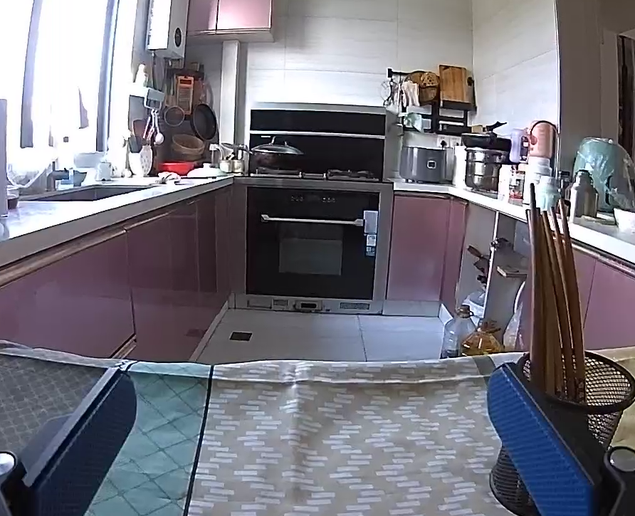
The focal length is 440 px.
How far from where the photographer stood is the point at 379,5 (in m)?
2.72

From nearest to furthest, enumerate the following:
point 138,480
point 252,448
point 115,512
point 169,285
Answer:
point 115,512 → point 138,480 → point 252,448 → point 169,285

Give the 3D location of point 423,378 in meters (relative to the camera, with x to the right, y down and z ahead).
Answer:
(0.107, 0.122, 0.422)

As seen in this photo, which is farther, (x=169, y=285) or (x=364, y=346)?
(x=364, y=346)

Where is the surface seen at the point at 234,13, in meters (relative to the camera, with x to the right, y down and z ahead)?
(-0.533, -1.574, 2.486)

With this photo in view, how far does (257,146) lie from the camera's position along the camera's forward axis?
9.222 ft

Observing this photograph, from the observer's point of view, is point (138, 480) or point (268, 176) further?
point (268, 176)

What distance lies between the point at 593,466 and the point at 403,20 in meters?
3.23

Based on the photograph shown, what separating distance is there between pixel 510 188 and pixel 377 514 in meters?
1.96

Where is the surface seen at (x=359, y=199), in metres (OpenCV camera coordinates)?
(0.241, -0.331, 2.475)

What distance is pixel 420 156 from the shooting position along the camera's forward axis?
2585 mm

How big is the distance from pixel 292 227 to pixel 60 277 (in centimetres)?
179.4

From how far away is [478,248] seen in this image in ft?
6.75

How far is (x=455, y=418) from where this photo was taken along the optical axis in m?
0.37

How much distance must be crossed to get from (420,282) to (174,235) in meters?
1.57

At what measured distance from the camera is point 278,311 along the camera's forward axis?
262.8cm

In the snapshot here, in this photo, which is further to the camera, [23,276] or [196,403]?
[23,276]

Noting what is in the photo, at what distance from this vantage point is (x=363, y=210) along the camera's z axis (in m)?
2.49

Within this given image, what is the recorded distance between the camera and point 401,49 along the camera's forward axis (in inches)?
110.13

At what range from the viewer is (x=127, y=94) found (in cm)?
215.0

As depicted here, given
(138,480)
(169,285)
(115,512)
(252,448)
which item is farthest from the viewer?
(169,285)

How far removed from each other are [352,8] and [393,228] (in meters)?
1.61

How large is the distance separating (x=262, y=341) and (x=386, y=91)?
1.86 m
